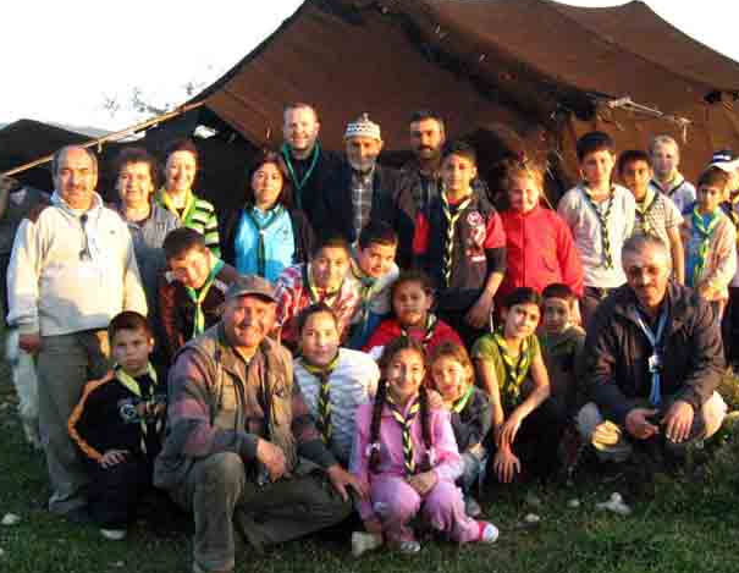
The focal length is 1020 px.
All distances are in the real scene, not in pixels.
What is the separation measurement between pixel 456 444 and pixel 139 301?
5.86 ft

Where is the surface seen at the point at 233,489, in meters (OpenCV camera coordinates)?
(-0.54, 0.80, 4.08)

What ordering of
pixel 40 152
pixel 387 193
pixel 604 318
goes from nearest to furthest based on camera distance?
pixel 604 318, pixel 387 193, pixel 40 152

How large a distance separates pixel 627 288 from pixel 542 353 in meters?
0.62

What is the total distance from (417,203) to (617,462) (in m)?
1.75

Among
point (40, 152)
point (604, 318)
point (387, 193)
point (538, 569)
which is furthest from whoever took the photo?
point (40, 152)

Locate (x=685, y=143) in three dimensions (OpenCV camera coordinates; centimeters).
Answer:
(256, -116, 818)

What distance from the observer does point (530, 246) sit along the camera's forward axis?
218 inches

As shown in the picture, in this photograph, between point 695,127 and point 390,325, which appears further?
point 695,127

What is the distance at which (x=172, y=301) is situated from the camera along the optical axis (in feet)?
17.0

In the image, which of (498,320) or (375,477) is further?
(498,320)

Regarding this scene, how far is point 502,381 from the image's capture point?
5.07 metres

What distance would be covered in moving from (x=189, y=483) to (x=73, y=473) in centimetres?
116

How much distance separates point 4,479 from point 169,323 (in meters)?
1.32

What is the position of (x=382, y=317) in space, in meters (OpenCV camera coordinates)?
(0.07, 0.15, 5.19)

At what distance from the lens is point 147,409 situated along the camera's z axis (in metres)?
4.80

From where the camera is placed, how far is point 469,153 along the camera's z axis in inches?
214

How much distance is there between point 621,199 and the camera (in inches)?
231

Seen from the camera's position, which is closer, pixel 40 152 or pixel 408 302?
pixel 408 302

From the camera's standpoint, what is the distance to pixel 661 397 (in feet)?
15.8

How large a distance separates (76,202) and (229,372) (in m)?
1.38

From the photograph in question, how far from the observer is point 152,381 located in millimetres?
4870

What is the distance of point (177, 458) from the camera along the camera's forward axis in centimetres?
421
